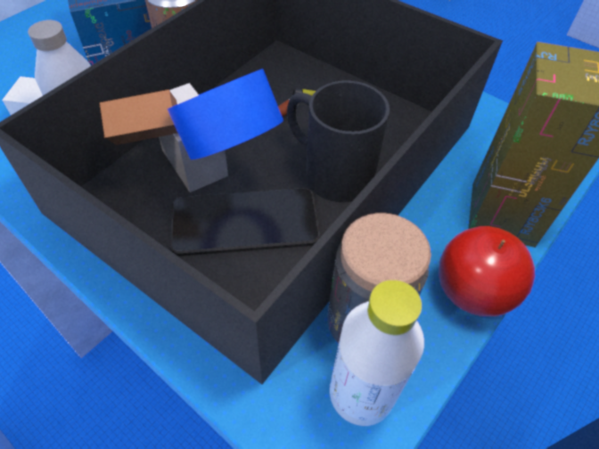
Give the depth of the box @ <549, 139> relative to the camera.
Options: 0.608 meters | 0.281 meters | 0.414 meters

0.414 meters

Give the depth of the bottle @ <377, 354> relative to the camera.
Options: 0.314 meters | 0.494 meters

0.314 meters

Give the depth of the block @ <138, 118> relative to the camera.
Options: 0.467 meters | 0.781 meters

0.467 meters

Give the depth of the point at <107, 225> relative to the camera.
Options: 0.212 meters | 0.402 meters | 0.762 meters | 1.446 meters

0.402 meters

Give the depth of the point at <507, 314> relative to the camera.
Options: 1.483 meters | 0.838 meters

1.483 meters

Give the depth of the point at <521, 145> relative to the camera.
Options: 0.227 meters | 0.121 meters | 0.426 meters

0.426 meters

